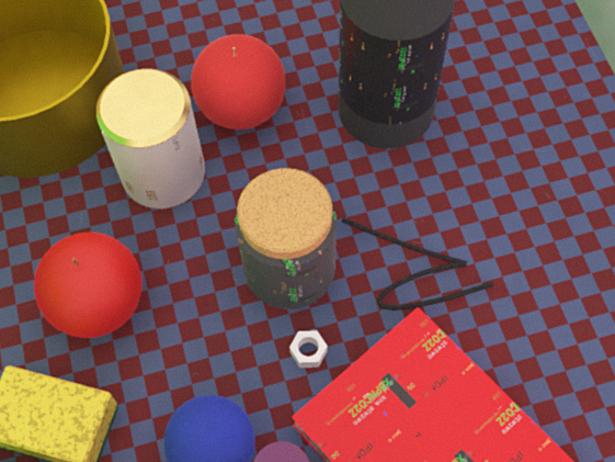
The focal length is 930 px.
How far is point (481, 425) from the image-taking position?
69.4cm

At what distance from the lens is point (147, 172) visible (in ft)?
2.453

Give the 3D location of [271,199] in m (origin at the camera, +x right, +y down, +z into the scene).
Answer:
(-0.027, -0.023, 0.685)

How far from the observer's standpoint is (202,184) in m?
0.818

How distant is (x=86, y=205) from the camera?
31.93 inches

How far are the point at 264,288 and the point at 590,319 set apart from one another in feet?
0.872

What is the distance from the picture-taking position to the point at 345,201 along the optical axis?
808 millimetres

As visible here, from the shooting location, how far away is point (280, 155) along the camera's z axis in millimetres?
830

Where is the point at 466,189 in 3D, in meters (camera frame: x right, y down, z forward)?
(0.139, -0.036, 0.811)

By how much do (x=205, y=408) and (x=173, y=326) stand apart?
0.371 ft

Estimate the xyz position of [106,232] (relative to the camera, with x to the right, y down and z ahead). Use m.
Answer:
(-0.173, 0.001, 0.799)

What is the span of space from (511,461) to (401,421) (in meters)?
0.084

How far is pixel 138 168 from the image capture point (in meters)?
0.743

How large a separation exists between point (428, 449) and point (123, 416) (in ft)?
0.777

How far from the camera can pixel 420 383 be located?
0.709 m

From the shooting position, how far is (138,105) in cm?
72.4
